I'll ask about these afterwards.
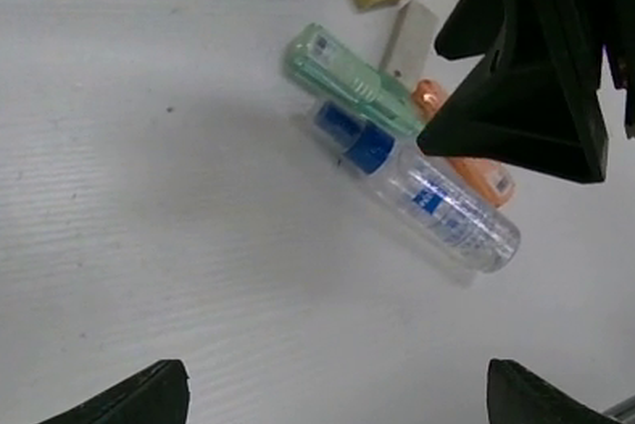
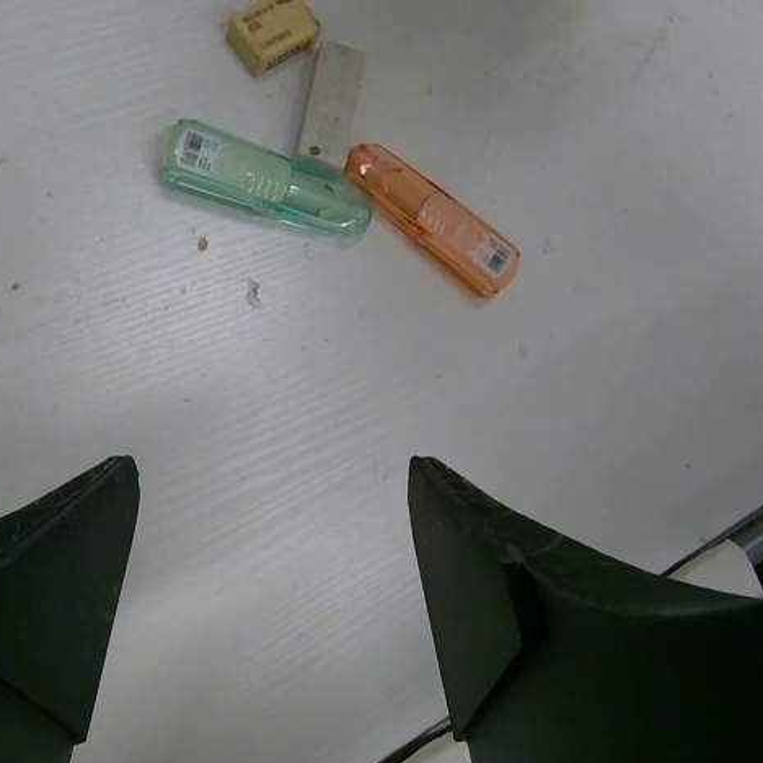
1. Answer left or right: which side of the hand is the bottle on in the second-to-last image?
right
